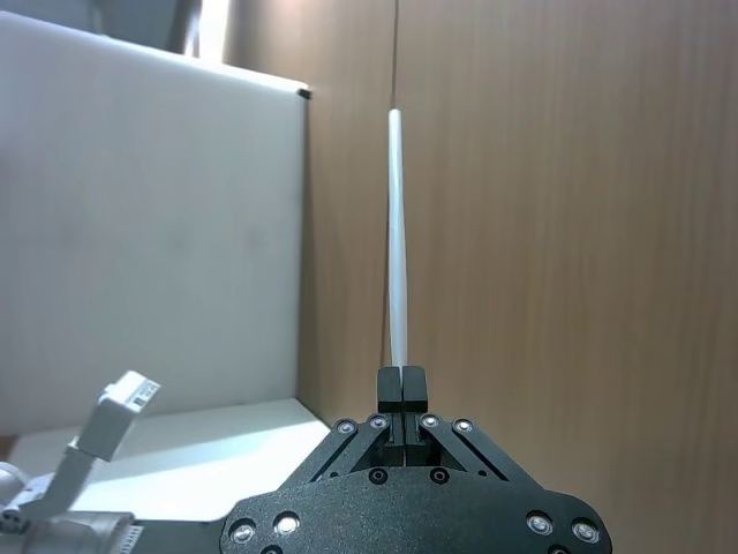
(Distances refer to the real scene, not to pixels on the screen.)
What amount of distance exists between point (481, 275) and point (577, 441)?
0.624 feet

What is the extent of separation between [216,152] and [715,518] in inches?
34.11

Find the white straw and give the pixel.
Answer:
(398, 231)

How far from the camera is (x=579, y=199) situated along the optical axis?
39.5 cm

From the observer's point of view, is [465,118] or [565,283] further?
[465,118]

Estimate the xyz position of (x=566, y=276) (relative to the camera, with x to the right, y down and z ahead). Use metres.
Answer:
(0.176, 0.000, 0.408)

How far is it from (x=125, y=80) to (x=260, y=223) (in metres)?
0.338

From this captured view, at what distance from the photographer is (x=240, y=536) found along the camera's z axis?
0.329ft

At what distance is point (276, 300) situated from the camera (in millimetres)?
965

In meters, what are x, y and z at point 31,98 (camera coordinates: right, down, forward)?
(-0.539, -0.283, 0.712)

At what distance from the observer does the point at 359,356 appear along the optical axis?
2.471 feet

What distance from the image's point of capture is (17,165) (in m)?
0.716

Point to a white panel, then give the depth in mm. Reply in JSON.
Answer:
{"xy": [151, 231], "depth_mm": 826}

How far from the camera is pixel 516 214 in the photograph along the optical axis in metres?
0.458

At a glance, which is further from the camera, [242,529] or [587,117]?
[587,117]

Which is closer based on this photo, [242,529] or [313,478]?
[242,529]

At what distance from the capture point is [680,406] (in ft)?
1.066

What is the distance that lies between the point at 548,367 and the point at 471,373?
0.110 m

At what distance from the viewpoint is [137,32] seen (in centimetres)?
302.0
